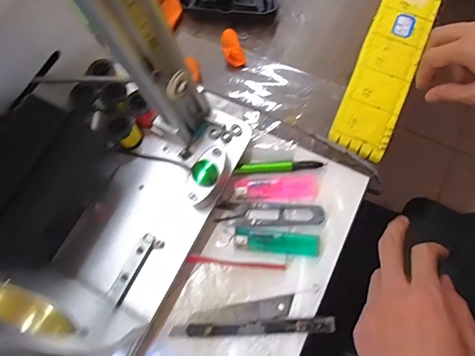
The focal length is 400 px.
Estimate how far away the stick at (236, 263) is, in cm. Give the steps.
Edges: (186, 258), (287, 266)
Actual size parallel to the image plane ≈ 9.2 cm
Apparent size = √((287 − 186)² + (266 − 258)²) = 101 px
Distance from the camera = focal length × actual size / apparent size = 400 × 9.2 / 101 = 36.4 cm
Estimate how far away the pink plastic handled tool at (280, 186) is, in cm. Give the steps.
Edges: (232, 192), (319, 186)
Actual size parallel to the image plane ≈ 8.4 cm
Apparent size = √((319 − 232)² + (192 − 186)²) = 87 px
Distance from the camera = focal length × actual size / apparent size = 400 × 8.4 / 87 = 38.6 cm
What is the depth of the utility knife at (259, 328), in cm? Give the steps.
Edges: (184, 329), (335, 325)
Actual size parallel to the image plane ≈ 13.0 cm
Apparent size = √((335 − 184)² + (329 − 325)²) = 151 px
Distance from the camera = focal length × actual size / apparent size = 400 × 13.0 / 151 = 34.4 cm
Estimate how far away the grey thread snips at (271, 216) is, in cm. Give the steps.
Edges: (216, 219), (325, 219)
Actual size parallel to the image plane ≈ 10.4 cm
Apparent size = 325 − 216 = 109 px
Distance from the camera = focal length × actual size / apparent size = 400 × 10.4 / 109 = 38.2 cm
